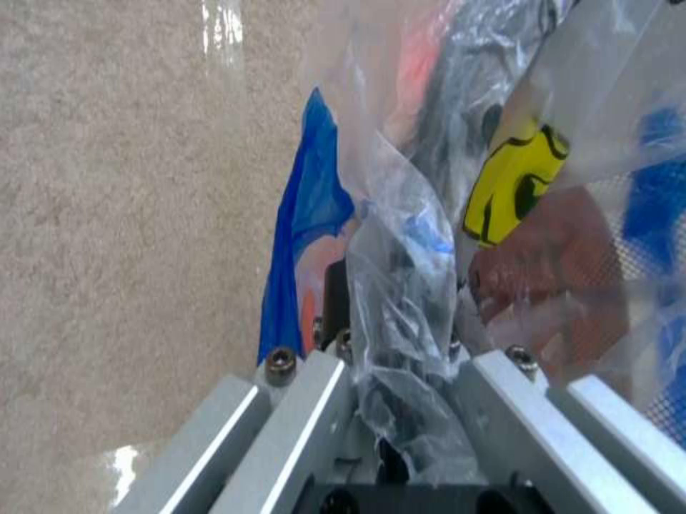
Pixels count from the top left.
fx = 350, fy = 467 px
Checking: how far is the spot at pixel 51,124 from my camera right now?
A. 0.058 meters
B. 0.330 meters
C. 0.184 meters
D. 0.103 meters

B.

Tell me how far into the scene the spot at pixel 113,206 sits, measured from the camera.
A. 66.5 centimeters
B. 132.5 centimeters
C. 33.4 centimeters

C.

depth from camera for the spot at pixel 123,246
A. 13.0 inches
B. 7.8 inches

A.

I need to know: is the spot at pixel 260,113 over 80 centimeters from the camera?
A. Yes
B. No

B.

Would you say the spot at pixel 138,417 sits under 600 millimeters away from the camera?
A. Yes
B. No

A.

